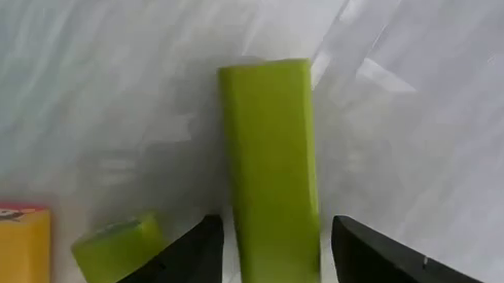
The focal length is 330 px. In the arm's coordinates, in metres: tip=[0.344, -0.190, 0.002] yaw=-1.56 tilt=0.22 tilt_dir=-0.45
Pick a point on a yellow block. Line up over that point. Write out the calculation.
Yellow block: pixel (0, 248)
Where the gripper would land: (273, 234)
Error right in the picture ≈ -0.082 m
Error up in the picture ≈ 0.000 m
Picture right, in the arm's axes = (cos(yaw), sin(yaw)) = (cos(-1.56), sin(-1.56)) = (0.011, -1.000)
Picture up, in the arm's axes = (-sin(yaw), cos(yaw)) = (1.000, 0.011)
Move = error right × picture right + error up × picture up = -0.082 × (0.011, -1.000) + 0.000 × (1.000, 0.011) = (-0.001, 0.082) m
New position = tip + move = (0.344, -0.190) + (-0.001, 0.082) = (0.343, -0.108) m
Distance to move = √((-0.001)² + 0.082²) = 0.082 m
Already lined up (within 0.02 m)? 0.082 ≥ 0.02, so no
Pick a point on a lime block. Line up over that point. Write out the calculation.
Lime block: pixel (270, 187)
Where the gripper would land: (273, 234)
Error right in the picture ≈ -0.003 m
Error up in the picture ≈ 0.018 m
Picture right, in the arm's axes = (cos(yaw), sin(yaw)) = (cos(-1.56), sin(-1.56)) = (0.011, -1.000)
Picture up, in the arm's axes = (-sin(yaw), cos(yaw)) = (1.000, 0.011)
Move = error right × picture right + error up × picture up = -0.003 × (0.011, -1.000) + 0.018 × (1.000, 0.011) = (0.018, 0.003) m
New position = tip + move = (0.344, -0.190) + (0.018, 0.003) = (0.362, -0.187) m
Distance to move = √(0.018² + 0.003²) = 0.018 m
Already lined up (within 0.02 m)? 0.018 < 0.02, so yes
